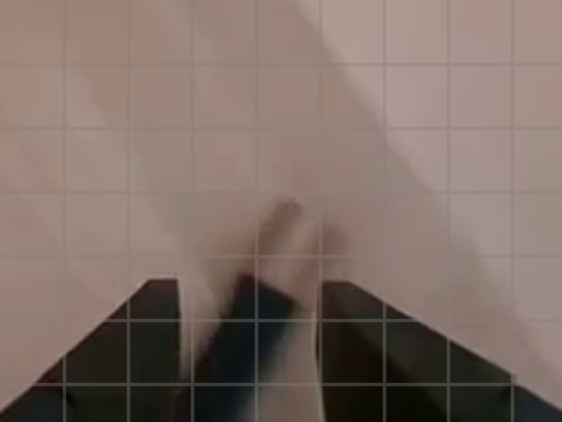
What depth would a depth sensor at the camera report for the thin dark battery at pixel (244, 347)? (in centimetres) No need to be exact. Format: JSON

{"estimate_cm": 14}

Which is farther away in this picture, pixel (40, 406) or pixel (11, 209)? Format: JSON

{"estimate": "pixel (11, 209)"}

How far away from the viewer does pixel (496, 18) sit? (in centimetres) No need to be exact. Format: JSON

{"estimate_cm": 17}

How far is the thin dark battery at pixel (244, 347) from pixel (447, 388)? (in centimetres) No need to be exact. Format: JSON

{"estimate_cm": 7}

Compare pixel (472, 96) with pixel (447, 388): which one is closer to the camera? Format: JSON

{"estimate": "pixel (447, 388)"}

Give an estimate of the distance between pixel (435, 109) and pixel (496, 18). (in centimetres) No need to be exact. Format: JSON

{"estimate_cm": 2}

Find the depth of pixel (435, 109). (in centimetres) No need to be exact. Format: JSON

{"estimate_cm": 16}

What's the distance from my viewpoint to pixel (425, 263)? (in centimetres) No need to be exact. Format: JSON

{"estimate_cm": 16}

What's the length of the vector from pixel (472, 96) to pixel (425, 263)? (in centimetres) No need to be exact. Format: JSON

{"estimate_cm": 4}

